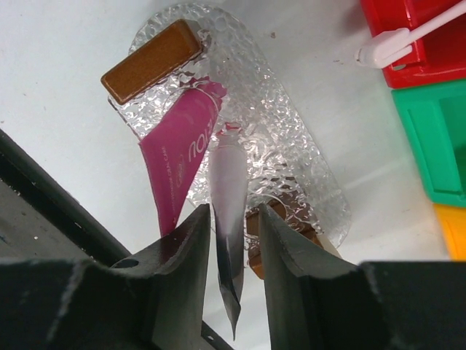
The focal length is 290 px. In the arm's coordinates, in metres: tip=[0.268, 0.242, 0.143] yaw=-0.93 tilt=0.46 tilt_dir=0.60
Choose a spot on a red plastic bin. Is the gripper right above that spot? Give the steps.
Red plastic bin: at (435, 60)
Going straight down, the gripper lands at: (234, 209)
Gap right in the image ≈ 0.141 m
Gap up in the image ≈ 0.068 m
Image right, in the arm's axes = (cos(yaw), sin(yaw)) = (cos(-0.93), sin(-0.93)) = (0.598, -0.802)
Image up, in the arm's axes = (-sin(yaw), cos(yaw)) = (0.802, 0.598)
Move = gap right × image right + gap up × image up = 0.141 × (0.598, -0.802) + 0.068 × (0.802, 0.598) = (0.139, -0.072) m
Target = tip + move = (0.268, 0.242) + (0.139, -0.072) = (0.407, 0.170) m
Distance to move = √(0.139² + (-0.072)²) = 0.157 m
Lined up (within 0.02 m)? 0.157 ≥ 0.02, so no
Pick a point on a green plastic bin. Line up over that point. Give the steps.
Green plastic bin: at (431, 109)
Going straight down, the gripper lands at: (234, 209)
Gap right in the image ≈ 0.148 m
Gap up in the image ≈ 0.034 m
Image right, in the arm's axes = (cos(yaw), sin(yaw)) = (cos(-0.93), sin(-0.93)) = (0.598, -0.802)
Image up, in the arm's axes = (-sin(yaw), cos(yaw)) = (0.802, 0.598)
Move = gap right × image right + gap up × image up = 0.148 × (0.598, -0.802) + 0.034 × (0.802, 0.598) = (0.116, -0.098) m
Target = tip + move = (0.268, 0.242) + (0.116, -0.098) = (0.384, 0.144) m
Distance to move = √(0.116² + (-0.098)²) = 0.152 m
Lined up to begin with (within 0.02 m)? 0.152 ≥ 0.02, so no
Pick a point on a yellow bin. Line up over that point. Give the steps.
Yellow bin: at (452, 216)
Going straight down, the gripper lands at: (234, 209)
Gap right in the image ≈ 0.204 m
Gap up in the image ≈ -0.067 m
Image right, in the arm's axes = (cos(yaw), sin(yaw)) = (cos(-0.93), sin(-0.93)) = (0.598, -0.802)
Image up, in the arm's axes = (-sin(yaw), cos(yaw)) = (0.802, 0.598)
Move = gap right × image right + gap up × image up = 0.204 × (0.598, -0.802) + (-0.067) × (0.802, 0.598) = (0.068, -0.204) m
Target = tip + move = (0.268, 0.242) + (0.068, -0.204) = (0.336, 0.038) m
Distance to move = √(0.068² + (-0.204)²) = 0.215 m
Lined up to begin with (within 0.02 m)? 0.215 ≥ 0.02, so no
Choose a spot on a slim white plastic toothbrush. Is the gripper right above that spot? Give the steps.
Slim white plastic toothbrush: at (390, 45)
Going straight down, the gripper lands at: (234, 209)
Gap right in the image ≈ 0.099 m
Gap up in the image ≈ 0.078 m
Image right, in the arm's axes = (cos(yaw), sin(yaw)) = (cos(-0.93), sin(-0.93)) = (0.598, -0.802)
Image up, in the arm's axes = (-sin(yaw), cos(yaw)) = (0.802, 0.598)
Move = gap right × image right + gap up × image up = 0.099 × (0.598, -0.802) + 0.078 × (0.802, 0.598) = (0.122, -0.033) m
Target = tip + move = (0.268, 0.242) + (0.122, -0.033) = (0.390, 0.209) m
Distance to move = √(0.122² + (-0.033)²) = 0.126 m
Lined up (within 0.02 m)? 0.126 ≥ 0.02, so no
